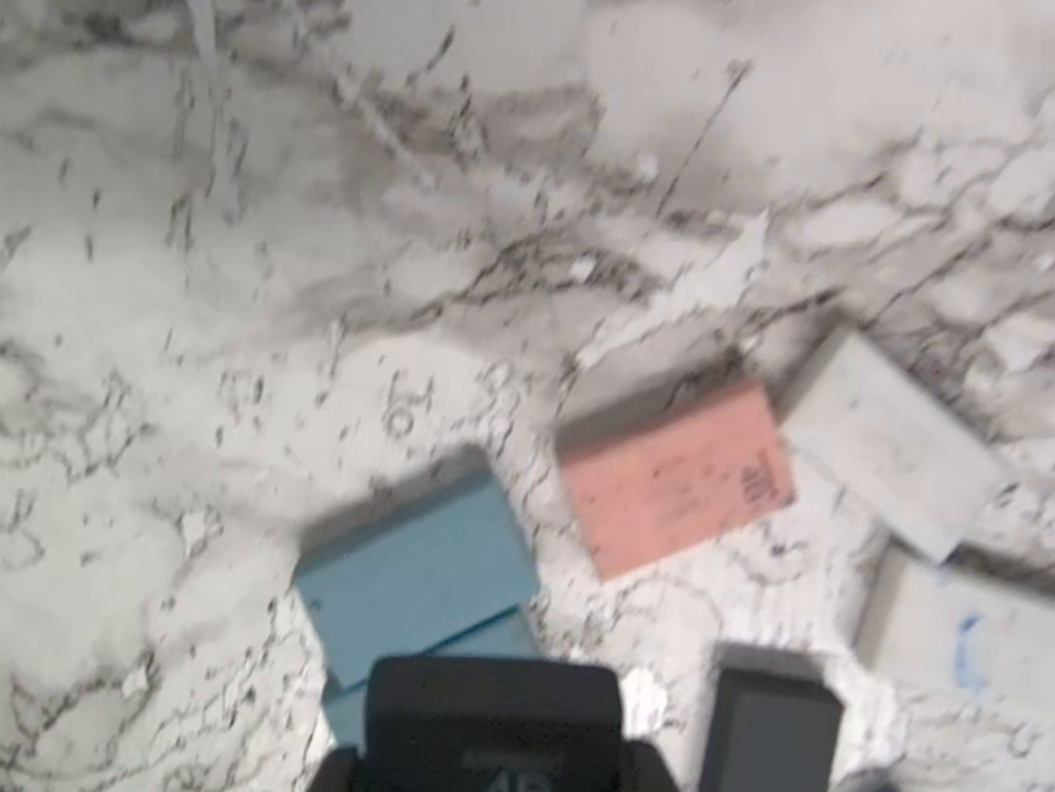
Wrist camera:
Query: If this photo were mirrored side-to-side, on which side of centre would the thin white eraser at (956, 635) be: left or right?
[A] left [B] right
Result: [A]
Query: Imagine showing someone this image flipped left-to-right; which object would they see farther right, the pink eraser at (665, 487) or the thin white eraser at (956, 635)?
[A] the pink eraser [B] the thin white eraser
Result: [A]
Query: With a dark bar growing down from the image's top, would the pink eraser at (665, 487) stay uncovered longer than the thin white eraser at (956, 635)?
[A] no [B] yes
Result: [A]
